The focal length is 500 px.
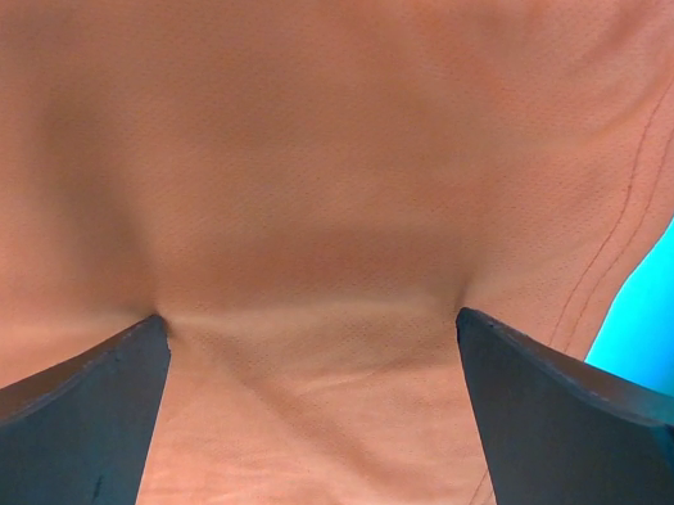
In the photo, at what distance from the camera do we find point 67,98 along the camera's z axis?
0.12m

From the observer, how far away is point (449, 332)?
0.16 meters

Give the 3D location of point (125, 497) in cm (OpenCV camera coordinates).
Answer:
(-4.9, 5.6, 11.2)

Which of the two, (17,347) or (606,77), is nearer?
(606,77)

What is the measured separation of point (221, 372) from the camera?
0.16 m

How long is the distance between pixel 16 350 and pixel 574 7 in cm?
17.6

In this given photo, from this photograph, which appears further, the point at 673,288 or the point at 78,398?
the point at 673,288

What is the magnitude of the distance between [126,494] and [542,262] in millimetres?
127

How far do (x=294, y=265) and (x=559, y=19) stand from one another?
0.288 feet

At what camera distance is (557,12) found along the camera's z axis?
0.384 feet

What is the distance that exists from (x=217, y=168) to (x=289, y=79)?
0.094 feet

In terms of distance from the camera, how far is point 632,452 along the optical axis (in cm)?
6.9

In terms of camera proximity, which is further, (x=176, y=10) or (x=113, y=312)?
(x=113, y=312)

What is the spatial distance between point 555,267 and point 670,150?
43 millimetres

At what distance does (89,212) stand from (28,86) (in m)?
0.03

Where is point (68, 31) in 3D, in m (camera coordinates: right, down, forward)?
(-0.060, -0.050, 0.111)

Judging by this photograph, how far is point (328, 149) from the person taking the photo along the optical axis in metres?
0.13

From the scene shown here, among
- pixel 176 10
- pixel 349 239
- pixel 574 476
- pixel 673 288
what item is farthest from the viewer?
pixel 673 288

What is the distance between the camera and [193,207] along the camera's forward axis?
0.429 feet

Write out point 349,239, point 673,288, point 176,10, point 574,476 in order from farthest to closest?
point 673,288
point 349,239
point 176,10
point 574,476

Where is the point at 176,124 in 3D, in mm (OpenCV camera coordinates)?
(-39, -32, 122)

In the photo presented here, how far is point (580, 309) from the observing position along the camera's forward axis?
0.536 feet

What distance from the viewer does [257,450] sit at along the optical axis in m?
0.18
